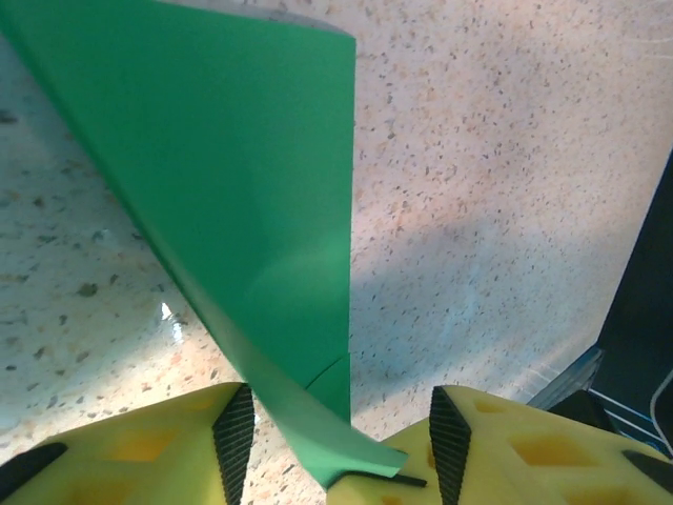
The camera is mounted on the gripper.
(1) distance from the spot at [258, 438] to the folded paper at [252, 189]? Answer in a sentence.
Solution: The straight-line distance between the spot at [258, 438] and the folded paper at [252, 189] is 9.0 cm.
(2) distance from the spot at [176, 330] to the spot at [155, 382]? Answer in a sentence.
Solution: The actual distance between the spot at [176, 330] and the spot at [155, 382] is close to 1.5 cm.
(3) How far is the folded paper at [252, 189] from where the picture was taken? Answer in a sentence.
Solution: Measured from the camera, the folded paper at [252, 189] is 10.3 cm away.
